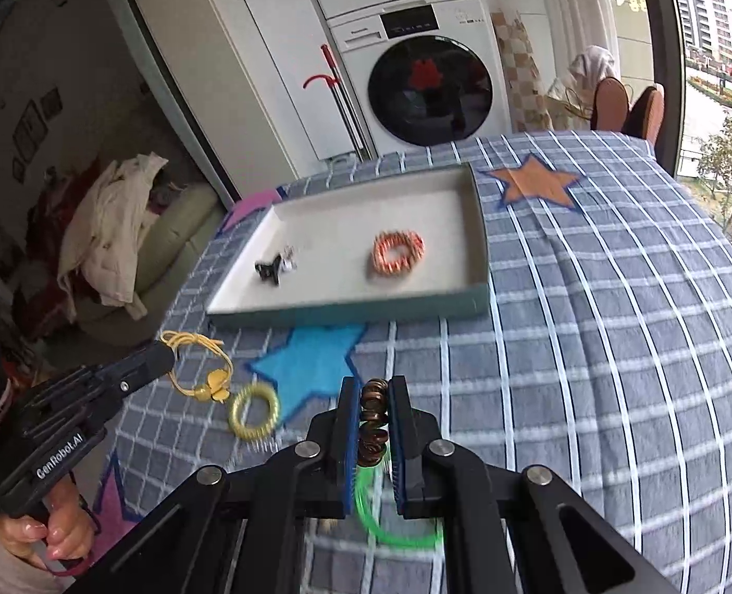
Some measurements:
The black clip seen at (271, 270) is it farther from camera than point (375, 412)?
Yep
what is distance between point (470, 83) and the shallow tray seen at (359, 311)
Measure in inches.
47.2 inches
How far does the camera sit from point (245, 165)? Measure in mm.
1072 millimeters
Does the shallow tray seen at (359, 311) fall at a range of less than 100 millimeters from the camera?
Nope
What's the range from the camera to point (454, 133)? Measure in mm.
1174 millimeters
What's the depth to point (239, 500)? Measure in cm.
6.0 centimeters
